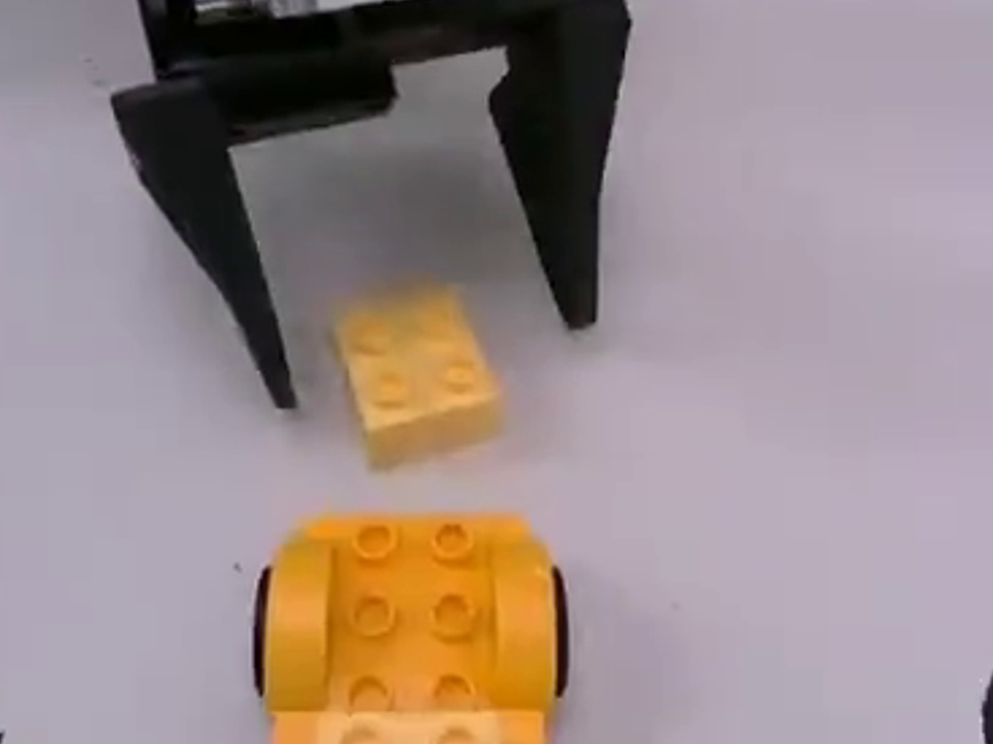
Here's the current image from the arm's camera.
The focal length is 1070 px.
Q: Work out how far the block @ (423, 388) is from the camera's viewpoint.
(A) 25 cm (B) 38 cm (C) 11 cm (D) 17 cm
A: A
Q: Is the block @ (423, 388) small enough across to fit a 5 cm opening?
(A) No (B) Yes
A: B
